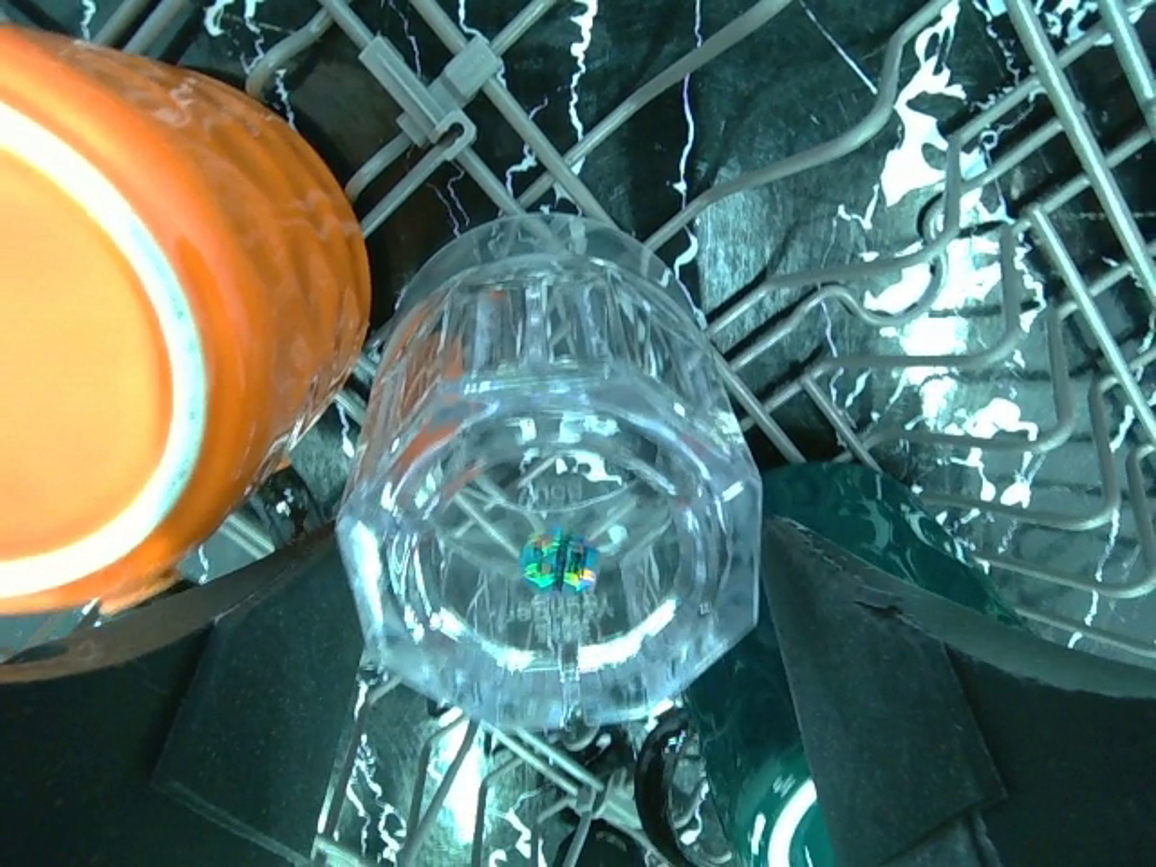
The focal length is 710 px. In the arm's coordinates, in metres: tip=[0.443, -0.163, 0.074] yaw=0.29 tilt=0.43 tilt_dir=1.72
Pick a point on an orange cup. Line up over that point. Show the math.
Orange cup: at (186, 270)
Going straight down, the gripper lands at: (571, 531)
Offset right in the image ≈ -0.052 m
Offset up in the image ≈ 0.061 m
Image right, in the arm's axes = (cos(yaw), sin(yaw)) = (cos(0.29), sin(0.29)) = (0.958, 0.286)
Image up, in the arm's axes = (-sin(yaw), cos(yaw)) = (-0.286, 0.958)
Move = offset right · image right + offset up · image up = -0.052 · (0.958, 0.286) + 0.061 · (-0.286, 0.958) = (-0.067, 0.044) m
New position = tip + move = (0.443, -0.163) + (-0.067, 0.044) = (0.376, -0.119) m
Distance to move = √((-0.067)² + 0.044²) = 0.080 m
Lined up before moving (within 0.02 m)? 0.080 ≥ 0.02, so no
